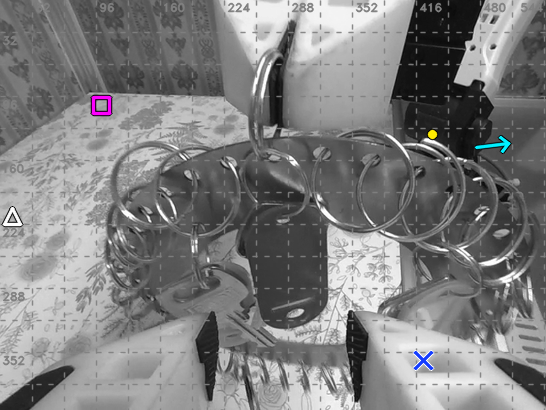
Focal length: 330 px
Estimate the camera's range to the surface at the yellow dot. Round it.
38 centimetres.
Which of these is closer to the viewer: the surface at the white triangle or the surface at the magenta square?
The surface at the white triangle.
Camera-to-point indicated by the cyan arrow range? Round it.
53 centimetres.
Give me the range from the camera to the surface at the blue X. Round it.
7 centimetres.
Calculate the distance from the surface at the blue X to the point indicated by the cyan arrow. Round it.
59 centimetres.
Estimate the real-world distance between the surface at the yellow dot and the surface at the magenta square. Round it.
69 centimetres.
